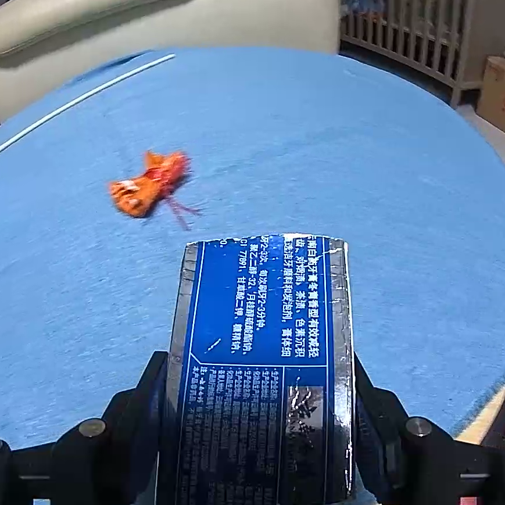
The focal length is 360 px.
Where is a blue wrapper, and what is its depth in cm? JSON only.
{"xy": [258, 402], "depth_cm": 8.8}
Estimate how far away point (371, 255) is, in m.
0.243
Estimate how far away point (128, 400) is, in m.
0.084
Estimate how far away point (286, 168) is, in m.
0.319
